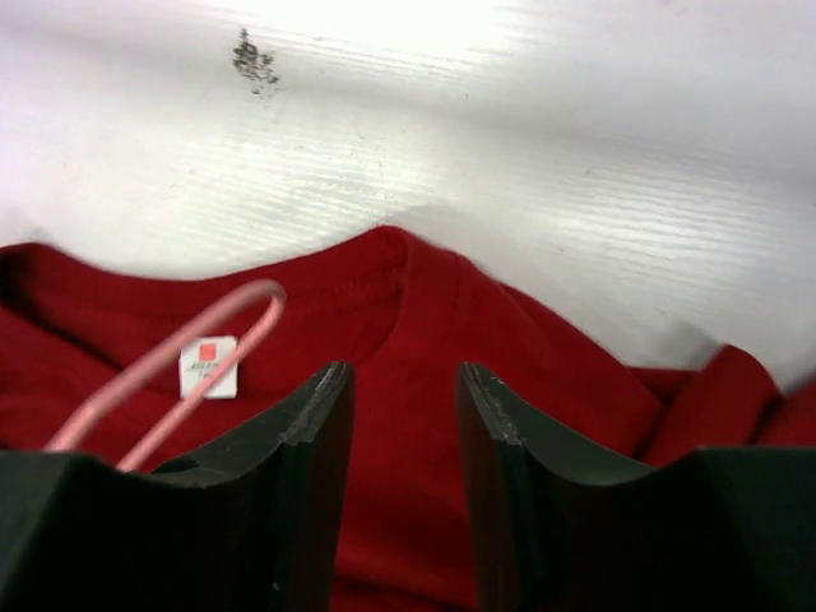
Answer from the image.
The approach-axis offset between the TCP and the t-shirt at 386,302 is 4.2 centimetres.
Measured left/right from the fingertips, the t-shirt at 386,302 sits 0.7 centimetres left.
